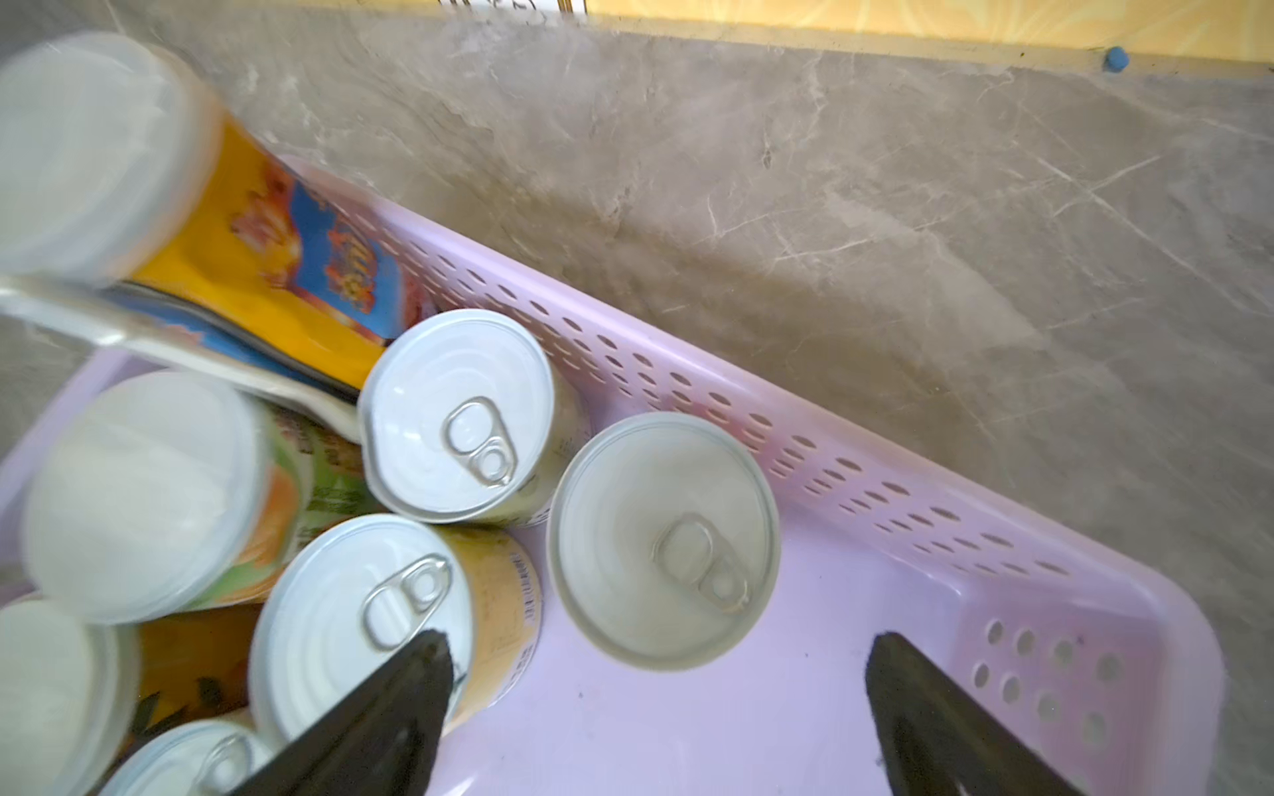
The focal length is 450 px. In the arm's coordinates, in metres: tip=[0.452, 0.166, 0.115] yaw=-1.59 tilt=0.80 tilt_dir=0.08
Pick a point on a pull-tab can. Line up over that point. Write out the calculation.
Pull-tab can: at (665, 542)
Going straight down, the gripper lands at: (665, 627)
Error right in the image ~ 0.000 m
Error up in the image ~ 0.024 m
Image right, in the arm's axes = (cos(yaw), sin(yaw)) = (cos(-1.59), sin(-1.59)) = (-0.019, -1.000)
Image up, in the arm's axes = (-sin(yaw), cos(yaw)) = (1.000, -0.019)
Move = error right * image right + error up * image up = 0.000 * (-0.019, -1.000) + 0.024 * (1.000, -0.019) = (0.024, 0.000) m
New position = tip + move = (0.452, 0.166) + (0.024, 0.000) = (0.476, 0.166) m
Distance to move = sqrt(0.024**2 + 0.000**2) = 0.024 m
Lined up to begin with (within 0.02 m)? 0.024 >= 0.02, so no
